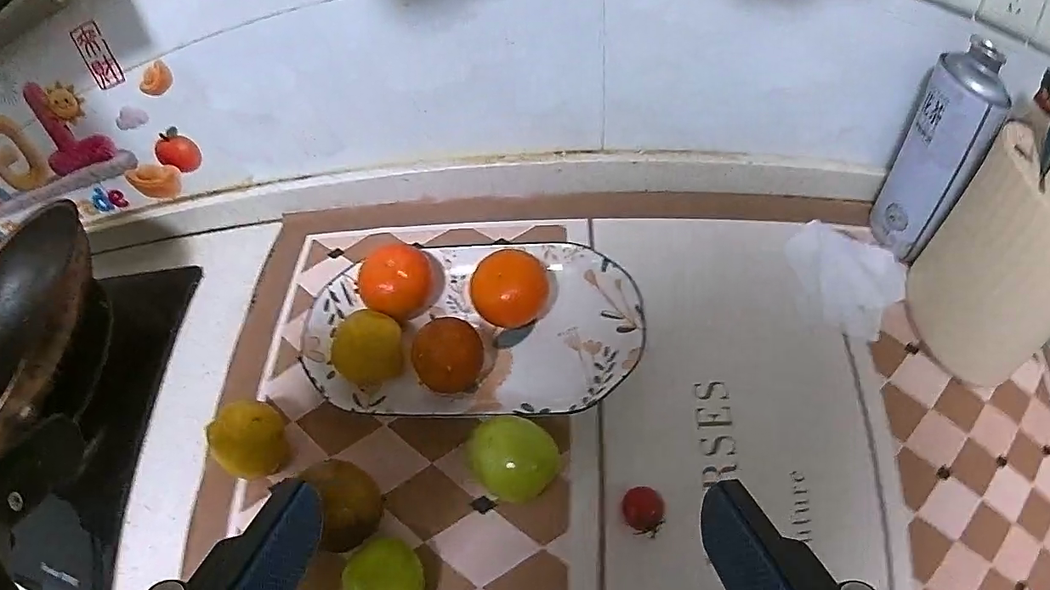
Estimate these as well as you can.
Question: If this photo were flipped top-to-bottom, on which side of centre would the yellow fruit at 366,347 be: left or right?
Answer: left

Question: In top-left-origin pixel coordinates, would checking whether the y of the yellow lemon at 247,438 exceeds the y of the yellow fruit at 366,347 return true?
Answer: yes

